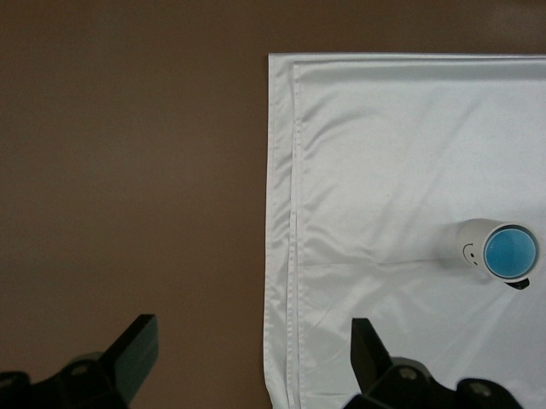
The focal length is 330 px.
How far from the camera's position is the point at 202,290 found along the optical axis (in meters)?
0.604

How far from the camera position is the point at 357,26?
0.564m

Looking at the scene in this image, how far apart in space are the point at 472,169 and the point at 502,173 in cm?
5.4

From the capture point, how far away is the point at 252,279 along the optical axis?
0.601 m

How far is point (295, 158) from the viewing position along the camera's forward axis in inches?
22.89

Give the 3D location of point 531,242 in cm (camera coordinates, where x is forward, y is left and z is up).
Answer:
(50.1, -39.1, -5.2)

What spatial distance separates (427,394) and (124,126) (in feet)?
2.007

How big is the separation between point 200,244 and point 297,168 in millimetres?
221

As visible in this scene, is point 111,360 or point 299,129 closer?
point 111,360

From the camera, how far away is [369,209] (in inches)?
23.11

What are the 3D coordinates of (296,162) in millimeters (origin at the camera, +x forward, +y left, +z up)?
(582, -36, 81)

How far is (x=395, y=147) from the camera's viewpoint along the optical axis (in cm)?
57.8

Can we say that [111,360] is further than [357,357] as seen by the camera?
No

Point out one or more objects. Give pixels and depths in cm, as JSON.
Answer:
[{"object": "mug", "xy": [469, 243], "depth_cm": 55.1}]

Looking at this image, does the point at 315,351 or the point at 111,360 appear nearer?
the point at 111,360

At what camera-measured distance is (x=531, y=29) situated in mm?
560

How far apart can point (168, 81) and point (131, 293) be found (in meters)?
0.388

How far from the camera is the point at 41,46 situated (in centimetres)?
57.3
